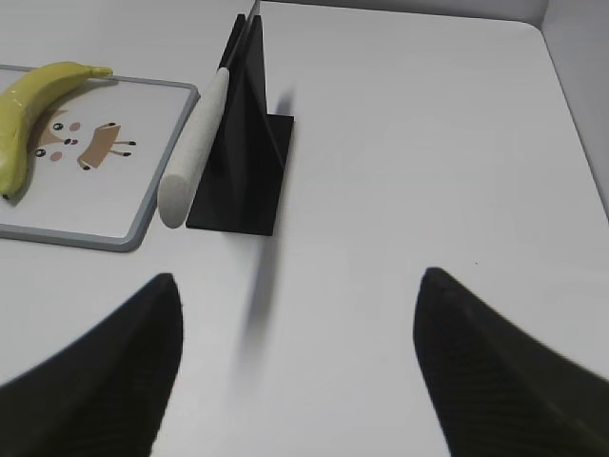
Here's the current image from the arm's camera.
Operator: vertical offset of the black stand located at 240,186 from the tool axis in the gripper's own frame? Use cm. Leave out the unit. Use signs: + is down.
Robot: 6.9
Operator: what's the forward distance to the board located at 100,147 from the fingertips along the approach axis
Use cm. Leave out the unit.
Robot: 35.1
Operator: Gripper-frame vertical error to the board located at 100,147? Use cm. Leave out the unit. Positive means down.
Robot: 6.0
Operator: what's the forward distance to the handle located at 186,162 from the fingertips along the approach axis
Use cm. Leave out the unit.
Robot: 15.0
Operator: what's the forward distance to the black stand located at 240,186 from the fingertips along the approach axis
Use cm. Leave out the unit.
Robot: 26.5
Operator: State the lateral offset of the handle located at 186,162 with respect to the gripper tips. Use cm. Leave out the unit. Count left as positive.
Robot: 6.1
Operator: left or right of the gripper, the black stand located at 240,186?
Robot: left
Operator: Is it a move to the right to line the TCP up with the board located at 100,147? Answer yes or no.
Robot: no
